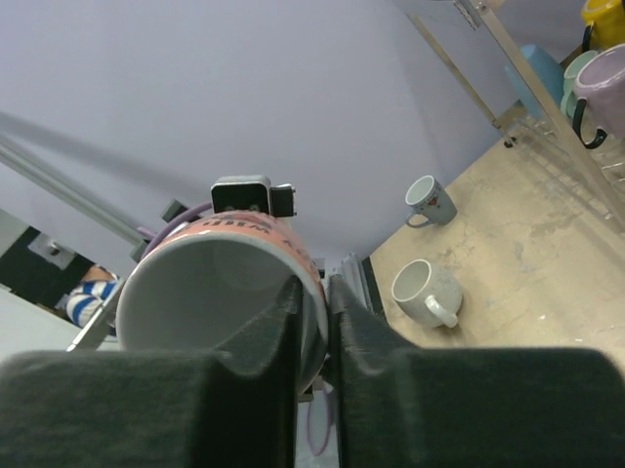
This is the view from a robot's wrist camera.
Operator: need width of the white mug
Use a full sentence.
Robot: To fit around the white mug, the fingers should spread 0.110 m.
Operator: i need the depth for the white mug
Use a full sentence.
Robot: The camera sees the white mug at a depth of 0.564 m.
